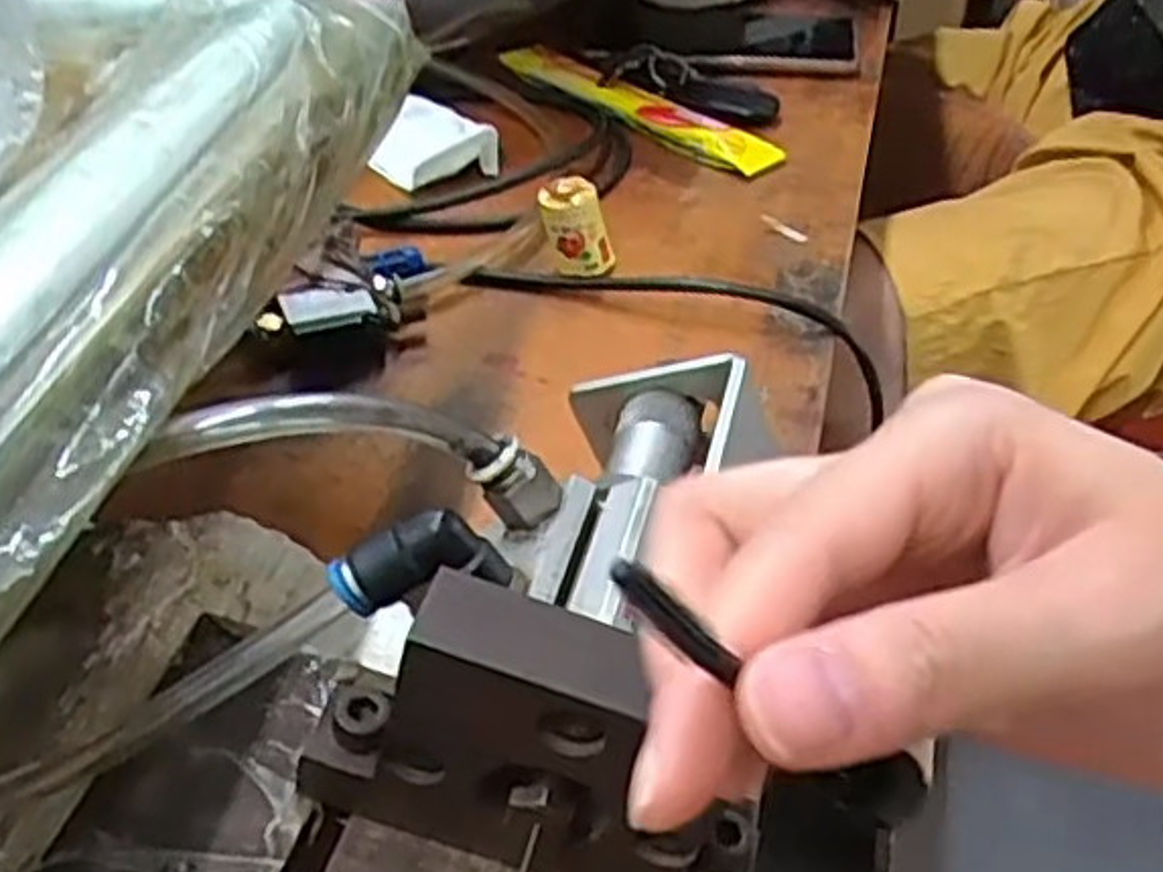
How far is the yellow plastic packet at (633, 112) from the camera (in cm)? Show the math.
Endpoints: (501, 54), (775, 168)
Physical size ≈ 16.6 cm
Size in the image = √((775 - 501)² + (168 - 54)²) = 297 px
Focal length ≈ 1150 px
Distance = focal length × physical size / size in the image = 1150 × 16.6 / 297 = 64.3 cm
